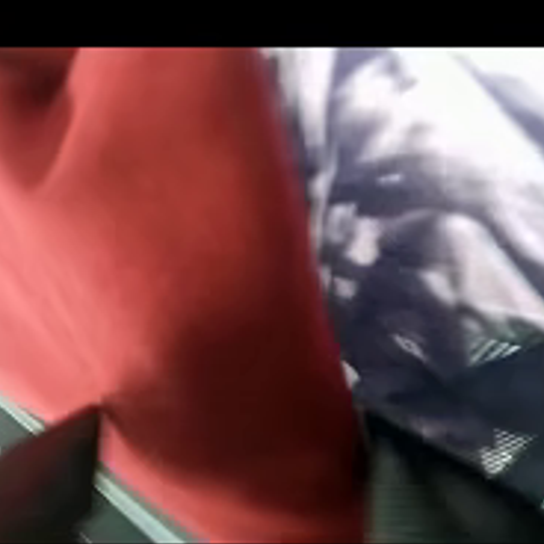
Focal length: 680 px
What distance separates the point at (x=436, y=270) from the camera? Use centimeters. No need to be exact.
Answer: 15 cm
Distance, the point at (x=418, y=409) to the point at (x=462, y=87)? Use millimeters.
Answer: 88 mm
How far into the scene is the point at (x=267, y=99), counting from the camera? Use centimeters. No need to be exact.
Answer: 16 cm
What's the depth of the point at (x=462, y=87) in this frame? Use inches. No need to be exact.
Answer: 5 in
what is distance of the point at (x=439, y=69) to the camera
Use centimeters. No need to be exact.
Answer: 12 cm
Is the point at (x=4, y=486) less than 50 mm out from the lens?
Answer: no
